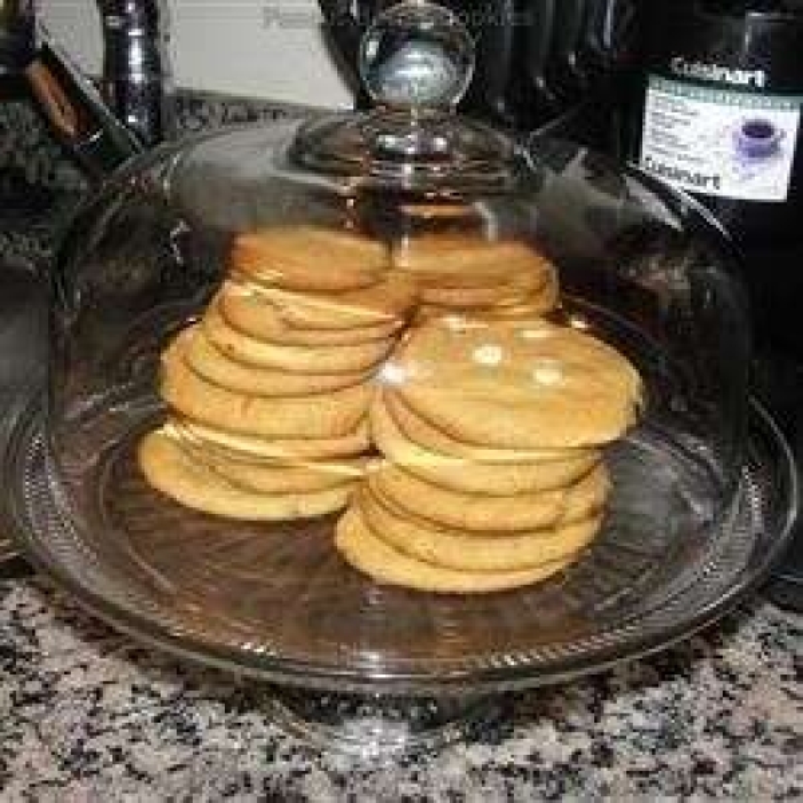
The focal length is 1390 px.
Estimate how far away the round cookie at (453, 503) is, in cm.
57.3
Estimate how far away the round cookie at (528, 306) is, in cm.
66.4
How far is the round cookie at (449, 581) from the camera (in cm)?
57.5
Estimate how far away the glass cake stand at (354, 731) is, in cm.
57.1
